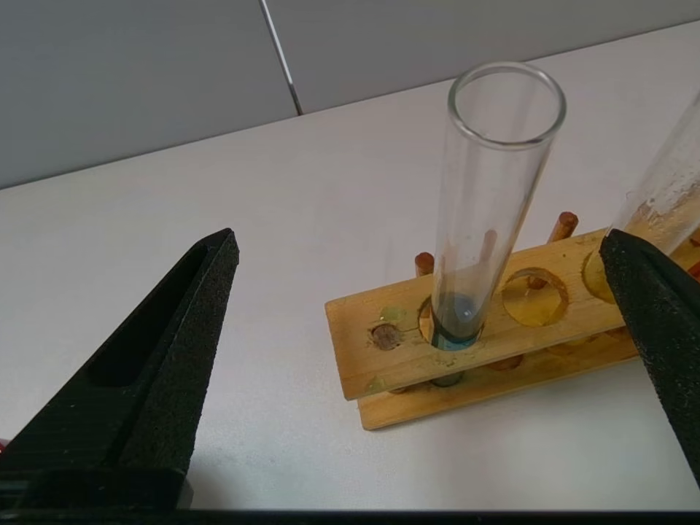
- Find the real distance, not the image one, between the surface at x=244, y=244 and the surface at x=57, y=126.
A. 14.5 centimetres B. 25.3 centimetres
- A.
- Which of the surface at x=538, y=275 and the surface at x=108, y=326 is at the greater distance from the camera?
A. the surface at x=538, y=275 B. the surface at x=108, y=326
- B.
- Please determine how far apart the surface at x=523, y=238 and the surface at x=108, y=326 are.
A. 14.9 centimetres B. 8.9 centimetres C. 25.0 centimetres D. 42.0 centimetres
- C.
- Distance between the surface at x=448, y=224 and the surface at x=538, y=275 please
A. 17.7 centimetres B. 82.9 centimetres C. 38.3 centimetres D. 8.2 centimetres
- D.
